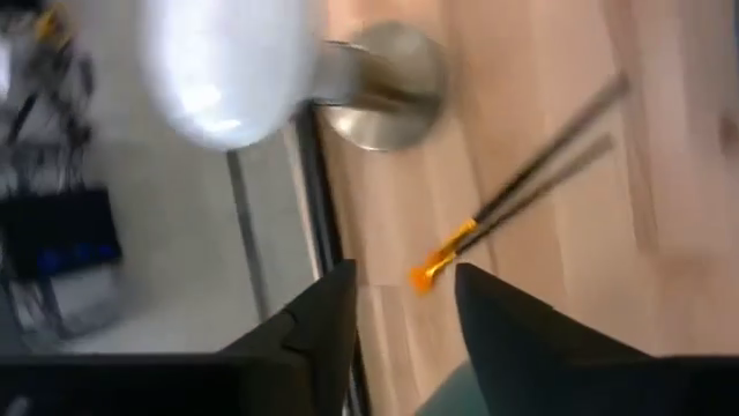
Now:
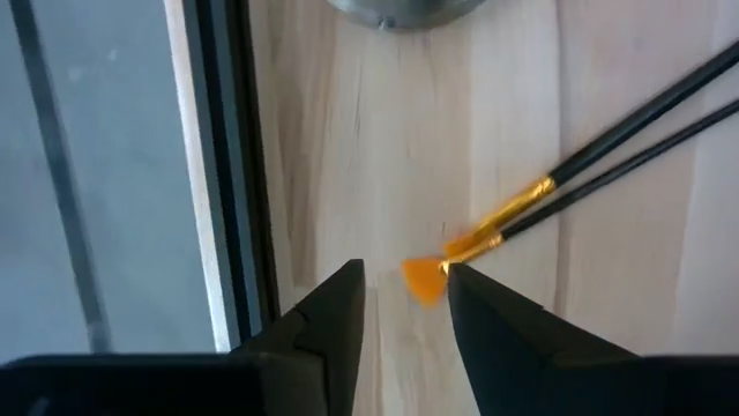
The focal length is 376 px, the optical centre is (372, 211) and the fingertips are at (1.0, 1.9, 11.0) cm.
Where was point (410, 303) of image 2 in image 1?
[417, 295]
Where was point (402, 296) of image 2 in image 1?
[412, 291]
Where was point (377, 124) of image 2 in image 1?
[387, 199]
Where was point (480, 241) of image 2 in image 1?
[446, 256]
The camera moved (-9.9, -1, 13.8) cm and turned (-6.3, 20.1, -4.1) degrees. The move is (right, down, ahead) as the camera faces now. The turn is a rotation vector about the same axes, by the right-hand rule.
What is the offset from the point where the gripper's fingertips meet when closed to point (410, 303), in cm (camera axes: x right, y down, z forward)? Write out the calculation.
Same point in image 1: (417, 295)
Lens distortion: small
With the camera's turn undone = (417, 295) rotated by (6.3, -20.1, 4.1) degrees = (279, 252)
Parallax in x = 279 − 410 = -131 px
Pixels from centre = 279 − 372 = -93 px
Depth = (focal length × move right − pixels from centre × move ahead) / parallax = (376 × (-9.9) − (-93) × 13.8) / (-131) = (-3722.4 − (-1283.4)) / (-131) = -2439 / (-131) = 18.6 cm
Right of the camera = (x − centre x) × depth / focal length = (410 − 372) × 18.6 / 376 = 1.9 cm
Down from the camera = (y − centre y) × depth / focal length = (303 − 211) × 18.6 / 376 = 4.6 cm
Offset = (right, down, depth) − fingertips = (1.9, 4.6, 18.6) − (1.0, 1.9, 11.0) = (0.9, 2.7, 7.6) cm
Between the fingers? no
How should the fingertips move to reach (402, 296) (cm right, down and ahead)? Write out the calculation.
Same point in image 1: (412, 291)
Lens distortion: small
With the camera's turn undone = (412, 291) rotated by (6.3, -20.1, 4.1) degrees = (274, 248)
Parallax in x = 274 − 402 = -128 px
Pixels from centre = 274 − 372 = -98 px
Depth = (focal length × move right − pixels from centre × move ahead) / parallax = (376 × (-9.9) − (-98) × 13.8) / (-128) = (-3722.4 − (-1352.4)) / (-128) = -2370 / (-128) = 18.5 cm
Right of the camera = (x − centre x) × depth / focal length = (402 − 372) × 18.5 / 376 = 1.5 cm
Down from the camera = (y − centre y) × depth / focal length = (296 − 211) × 18.5 / 376 = 4.2 cm
Offset = (right, down, depth) − fingertips = (1.5, 4.2, 18.5) − (1.0, 1.9, 11.0) = (0.5, 2.3, 7.5) cm
Between the fingers? no
